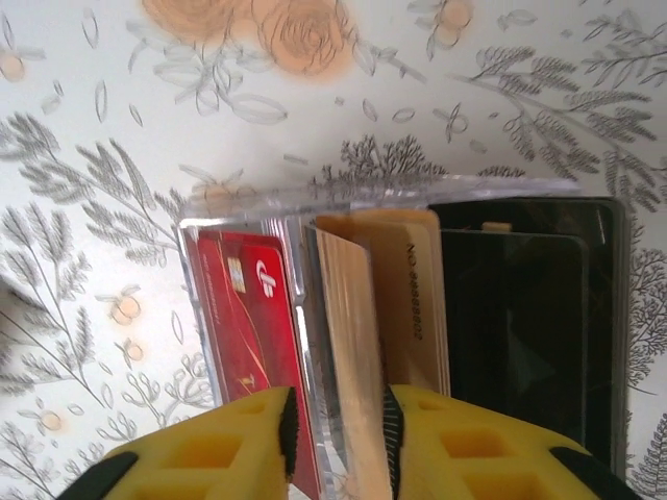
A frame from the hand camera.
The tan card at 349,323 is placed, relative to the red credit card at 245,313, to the right in this shot.
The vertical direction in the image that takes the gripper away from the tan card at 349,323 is down.
